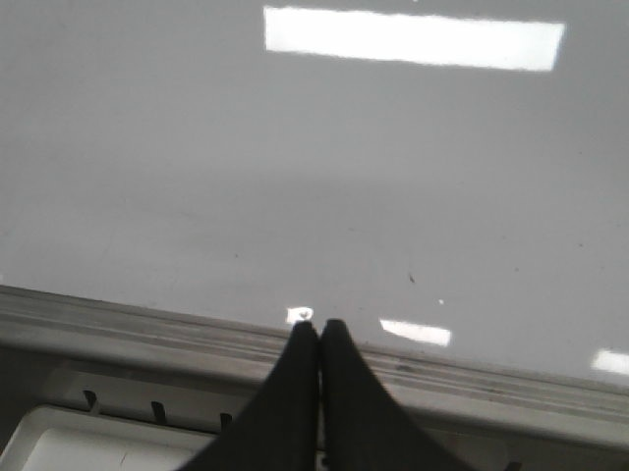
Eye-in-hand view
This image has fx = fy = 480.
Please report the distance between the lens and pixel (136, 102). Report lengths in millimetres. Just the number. 179
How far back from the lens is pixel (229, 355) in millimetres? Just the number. 167
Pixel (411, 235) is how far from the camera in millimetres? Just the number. 169
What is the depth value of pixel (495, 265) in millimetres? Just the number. 166
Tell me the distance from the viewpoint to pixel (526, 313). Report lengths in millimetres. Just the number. 164
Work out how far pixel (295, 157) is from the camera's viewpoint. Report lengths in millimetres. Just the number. 174
